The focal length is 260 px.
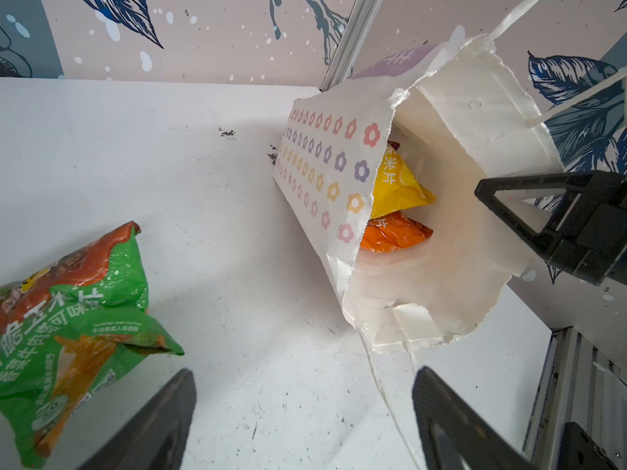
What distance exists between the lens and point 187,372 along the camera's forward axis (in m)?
0.09

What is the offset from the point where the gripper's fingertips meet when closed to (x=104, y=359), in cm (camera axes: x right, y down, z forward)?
(-14.2, 3.3, 8.6)

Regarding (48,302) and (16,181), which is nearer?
(48,302)

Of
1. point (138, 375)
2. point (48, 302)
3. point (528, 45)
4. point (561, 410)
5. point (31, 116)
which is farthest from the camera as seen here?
point (528, 45)

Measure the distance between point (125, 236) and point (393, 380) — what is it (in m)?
0.30

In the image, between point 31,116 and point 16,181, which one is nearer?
point 16,181

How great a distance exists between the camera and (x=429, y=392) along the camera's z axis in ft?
0.28

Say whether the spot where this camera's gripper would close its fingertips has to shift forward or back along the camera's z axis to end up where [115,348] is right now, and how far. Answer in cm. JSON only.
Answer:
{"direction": "forward", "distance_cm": 8.8}

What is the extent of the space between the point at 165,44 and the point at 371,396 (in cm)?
57.3

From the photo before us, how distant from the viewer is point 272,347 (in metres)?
0.27

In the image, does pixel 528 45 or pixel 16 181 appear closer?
pixel 16 181

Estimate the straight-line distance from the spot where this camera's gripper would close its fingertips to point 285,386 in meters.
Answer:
0.19

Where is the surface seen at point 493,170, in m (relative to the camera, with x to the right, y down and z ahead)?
(0.152, -0.051, 0.230)

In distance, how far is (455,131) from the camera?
226 mm

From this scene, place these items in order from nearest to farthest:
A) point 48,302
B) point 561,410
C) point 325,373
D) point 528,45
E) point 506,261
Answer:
1. point 48,302
2. point 506,261
3. point 325,373
4. point 561,410
5. point 528,45

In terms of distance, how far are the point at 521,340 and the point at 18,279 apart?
63.9 cm

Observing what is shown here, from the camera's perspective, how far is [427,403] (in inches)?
3.47

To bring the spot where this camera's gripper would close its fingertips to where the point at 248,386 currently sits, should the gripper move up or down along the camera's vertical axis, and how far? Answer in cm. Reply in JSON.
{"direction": "down", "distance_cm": 8.2}

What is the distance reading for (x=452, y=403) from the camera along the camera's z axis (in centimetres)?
7.7

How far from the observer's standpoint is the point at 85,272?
179 millimetres

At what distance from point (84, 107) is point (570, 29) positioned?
27.95 inches

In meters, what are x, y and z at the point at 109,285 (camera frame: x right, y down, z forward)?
(-0.148, 0.034, 0.186)

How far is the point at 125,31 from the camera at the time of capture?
0.38 m

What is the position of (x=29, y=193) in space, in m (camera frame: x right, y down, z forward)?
(-0.292, -0.040, 0.257)

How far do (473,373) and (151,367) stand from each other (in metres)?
0.38

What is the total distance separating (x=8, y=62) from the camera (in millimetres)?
326

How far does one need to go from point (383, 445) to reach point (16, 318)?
1.032ft
